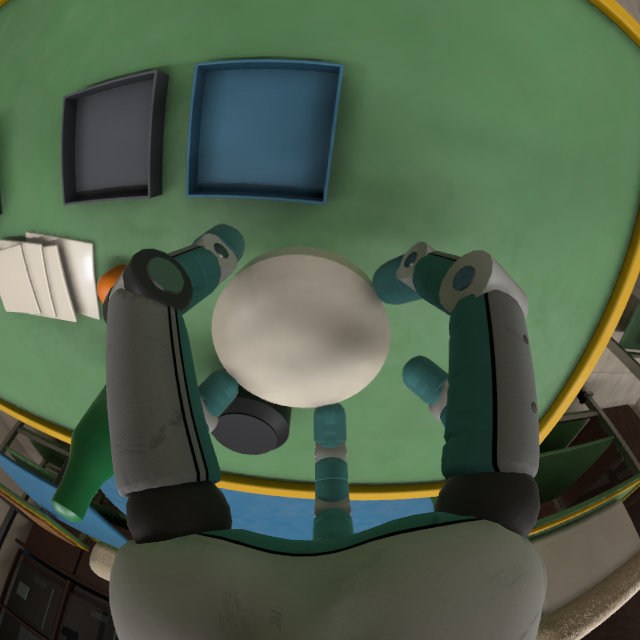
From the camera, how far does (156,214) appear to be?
0.673 ft

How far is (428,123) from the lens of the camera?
0.171 metres

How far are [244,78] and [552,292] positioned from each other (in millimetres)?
335

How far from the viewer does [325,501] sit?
0.128 m

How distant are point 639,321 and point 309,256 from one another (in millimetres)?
2087

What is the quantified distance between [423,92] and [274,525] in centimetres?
89.6

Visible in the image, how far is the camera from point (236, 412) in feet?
0.750

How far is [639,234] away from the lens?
0.592 feet

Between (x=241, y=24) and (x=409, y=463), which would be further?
(x=409, y=463)

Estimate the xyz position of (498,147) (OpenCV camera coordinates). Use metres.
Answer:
(0.141, -0.136, 0.175)

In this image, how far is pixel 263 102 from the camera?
0.164 m

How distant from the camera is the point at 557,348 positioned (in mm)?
272

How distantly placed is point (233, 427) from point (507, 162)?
1.049 feet

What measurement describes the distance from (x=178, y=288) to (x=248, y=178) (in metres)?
0.162

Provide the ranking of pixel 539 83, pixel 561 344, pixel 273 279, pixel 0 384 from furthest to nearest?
pixel 0 384 → pixel 561 344 → pixel 539 83 → pixel 273 279

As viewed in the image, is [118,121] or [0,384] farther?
[0,384]

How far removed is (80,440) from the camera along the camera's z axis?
17.1 cm

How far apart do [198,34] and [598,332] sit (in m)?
0.507

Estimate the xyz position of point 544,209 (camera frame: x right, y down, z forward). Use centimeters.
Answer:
(20.0, -9.8, 19.6)

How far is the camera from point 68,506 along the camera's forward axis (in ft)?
0.426

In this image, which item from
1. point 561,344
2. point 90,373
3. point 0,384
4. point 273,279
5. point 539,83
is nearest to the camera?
point 273,279

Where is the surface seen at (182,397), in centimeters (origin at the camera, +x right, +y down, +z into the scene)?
(-2.4, 1.4, 4.7)

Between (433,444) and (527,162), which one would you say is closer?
(527,162)
